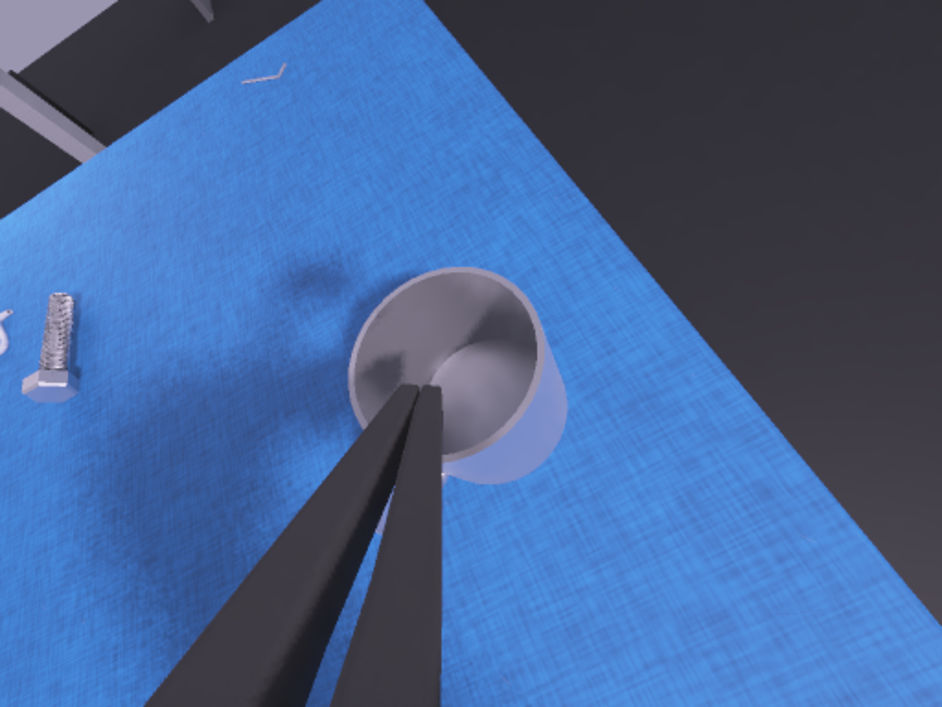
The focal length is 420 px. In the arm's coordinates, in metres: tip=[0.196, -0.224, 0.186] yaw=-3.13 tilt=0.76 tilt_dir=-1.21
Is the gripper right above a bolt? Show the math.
Bolt: pixel (56, 354)
Where the gripper would land if lowered straight down: (492, 451)
Error right in the image ≈ -0.404 m
Error up in the image ≈ 0.085 m
Image right, in the arm's axes = (cos(yaw), sin(yaw)) = (cos(-3.13), sin(-3.13)) = (-1.000, -0.012)
Image up, in the arm's axes = (-sin(yaw), cos(yaw)) = (0.012, -1.000)
Move = error right * image right + error up * image up = -0.404 * (-1.000, -0.012) + 0.085 * (0.012, -1.000) = (0.405, -0.080) m
New position = tip + move = (0.196, -0.224) + (0.405, -0.080) = (0.601, -0.304) m
Length of the move = sqrt(0.405^2 + (-0.080)^2) = 0.413 m
Lined up (within 0.02 m)? 0.413 >= 0.02, so no
